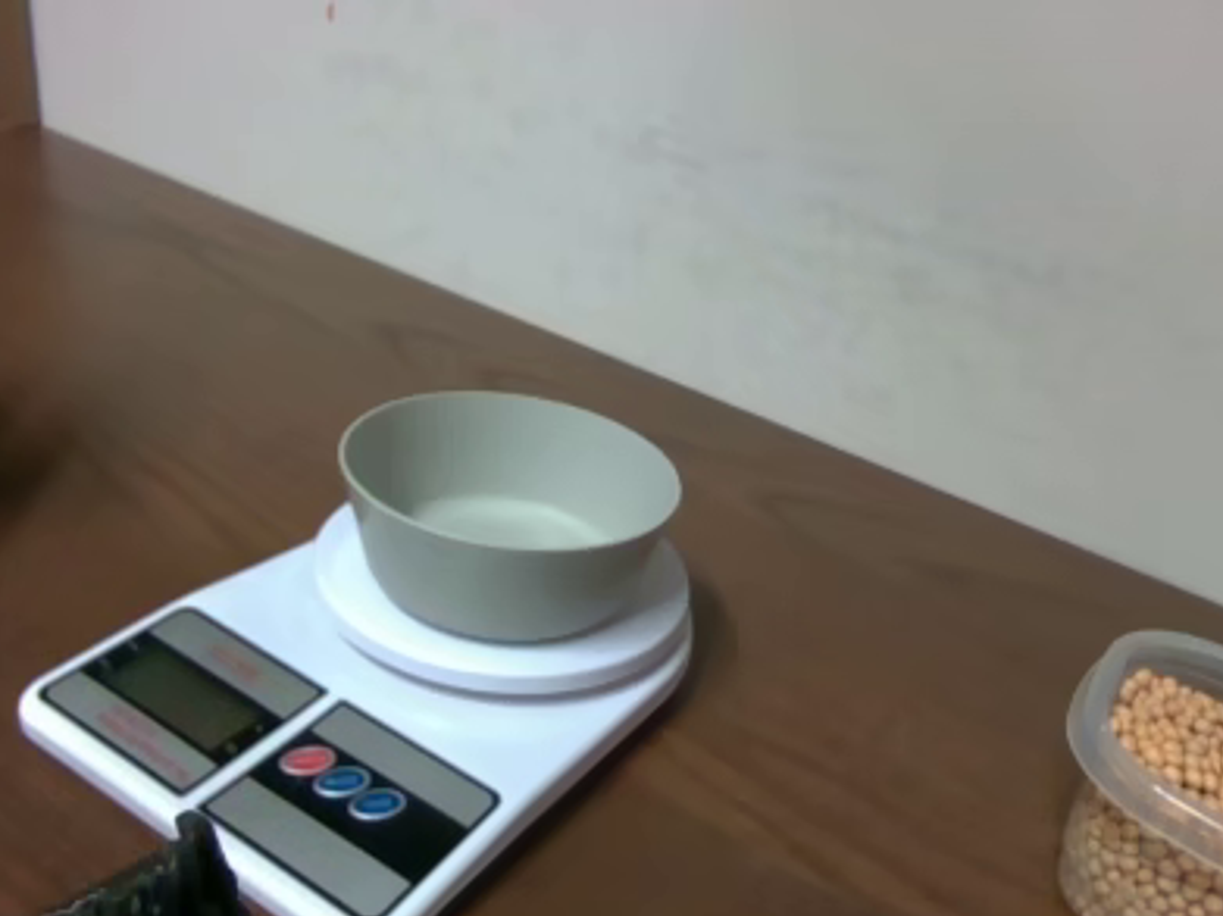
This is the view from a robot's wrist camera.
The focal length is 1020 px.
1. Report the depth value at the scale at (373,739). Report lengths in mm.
321 mm
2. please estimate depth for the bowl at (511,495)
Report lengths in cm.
42 cm
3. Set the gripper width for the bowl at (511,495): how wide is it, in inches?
4 in
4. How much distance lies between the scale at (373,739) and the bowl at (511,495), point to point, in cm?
13 cm
